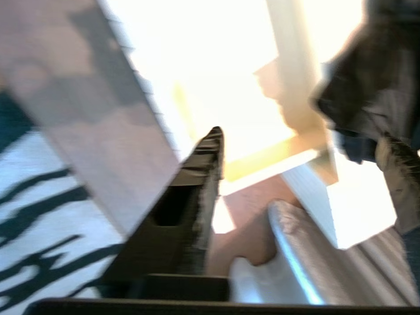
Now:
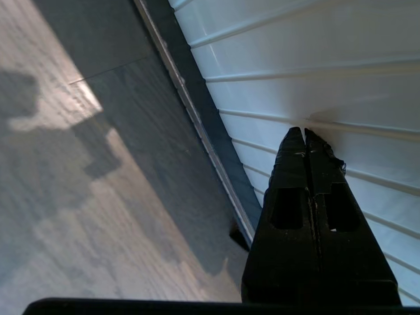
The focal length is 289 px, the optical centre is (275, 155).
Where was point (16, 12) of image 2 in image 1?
out of view
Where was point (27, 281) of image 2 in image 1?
[129, 87]
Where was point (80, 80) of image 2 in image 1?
out of view
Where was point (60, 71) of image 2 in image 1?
out of view
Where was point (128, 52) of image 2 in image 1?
out of view
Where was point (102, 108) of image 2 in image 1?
out of view
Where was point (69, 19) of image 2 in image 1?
out of view
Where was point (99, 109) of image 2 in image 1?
out of view
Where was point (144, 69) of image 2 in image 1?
out of view
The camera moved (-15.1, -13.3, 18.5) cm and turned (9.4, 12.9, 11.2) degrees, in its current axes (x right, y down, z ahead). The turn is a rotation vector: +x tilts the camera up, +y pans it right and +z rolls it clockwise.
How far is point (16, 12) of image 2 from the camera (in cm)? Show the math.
In image 1: out of view, so can't triangulate
Estimated depth ≈ 31.5 cm
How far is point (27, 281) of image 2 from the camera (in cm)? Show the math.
In image 1: (129, 87)
Lens distortion: small
With the camera's turn undone = (129, 87) rotated by (-9.4, -12.9, -11.2) degrees = (31, 169)
Shift in y = 169 − 281 = -112 px
Pixels from centre = 169 − 155 = 14 px
Depth = (focal length × move down − pixels from centre × move ahead) ÷ shift = (289 × (-13.3) − 14 × 18.5) ÷ (-112) = (-3843.7 − 259) ÷ (-112) = -4102.7 ÷ (-112) = 36.6 cm
